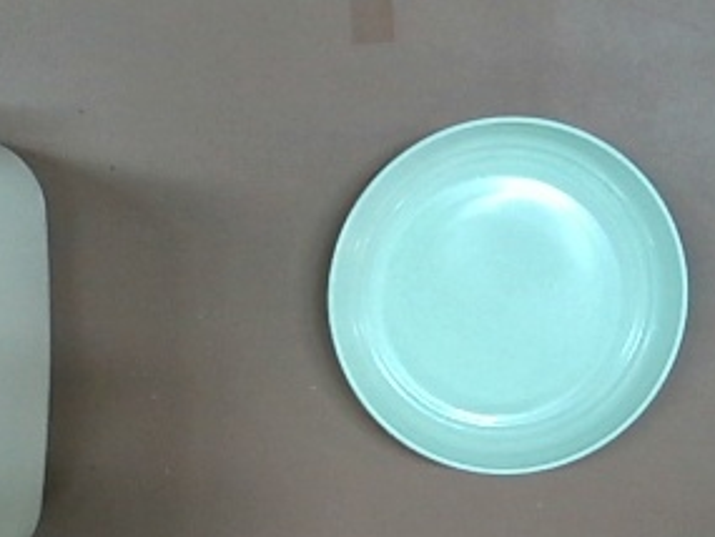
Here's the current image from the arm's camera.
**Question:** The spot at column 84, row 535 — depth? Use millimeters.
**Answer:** It's 568 mm away.

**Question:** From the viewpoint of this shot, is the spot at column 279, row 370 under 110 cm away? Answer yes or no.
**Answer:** Yes

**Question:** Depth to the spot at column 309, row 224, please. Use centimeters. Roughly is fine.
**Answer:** Depth: 56 cm.

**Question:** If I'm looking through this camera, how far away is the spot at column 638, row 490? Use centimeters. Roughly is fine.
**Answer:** 57 cm, roughly.

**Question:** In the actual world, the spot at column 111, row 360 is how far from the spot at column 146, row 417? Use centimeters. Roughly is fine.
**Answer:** Looks like 4 cm.

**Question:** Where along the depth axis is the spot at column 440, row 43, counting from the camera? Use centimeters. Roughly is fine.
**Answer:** Roughly 55 cm from the viewpoint.

